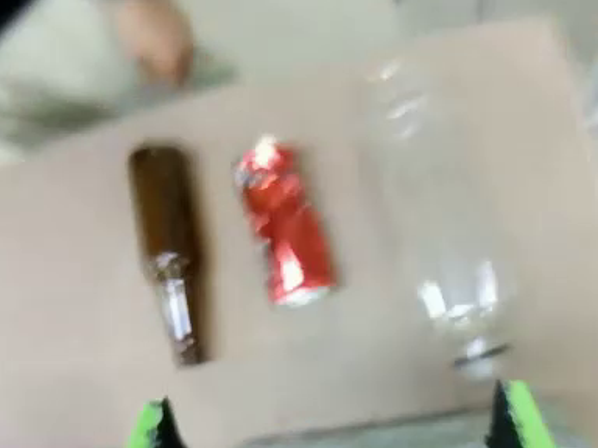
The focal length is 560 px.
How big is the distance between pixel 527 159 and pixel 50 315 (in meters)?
0.466

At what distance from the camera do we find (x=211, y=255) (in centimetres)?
49.2

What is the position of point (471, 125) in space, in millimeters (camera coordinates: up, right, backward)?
(83, 140, -448)

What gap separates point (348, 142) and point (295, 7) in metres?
1.023

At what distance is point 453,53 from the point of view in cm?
46.2

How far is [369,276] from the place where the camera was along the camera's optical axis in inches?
17.76

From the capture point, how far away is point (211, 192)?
1.647 feet

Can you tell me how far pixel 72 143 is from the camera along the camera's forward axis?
551 millimetres

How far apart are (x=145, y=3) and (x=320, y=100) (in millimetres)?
239

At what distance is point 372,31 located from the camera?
1.308 metres

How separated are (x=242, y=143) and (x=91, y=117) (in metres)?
0.353

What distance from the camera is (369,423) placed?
433 mm

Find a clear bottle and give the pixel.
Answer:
(443,221)

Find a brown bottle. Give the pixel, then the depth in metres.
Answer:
[170,254], 0.451 metres

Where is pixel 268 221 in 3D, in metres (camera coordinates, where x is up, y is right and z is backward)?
(0.002, -0.023, -0.432)

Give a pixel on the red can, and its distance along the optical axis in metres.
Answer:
[288,243], 0.425 metres

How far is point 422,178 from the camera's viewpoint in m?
0.453

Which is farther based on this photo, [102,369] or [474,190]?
[102,369]

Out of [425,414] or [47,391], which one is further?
[47,391]
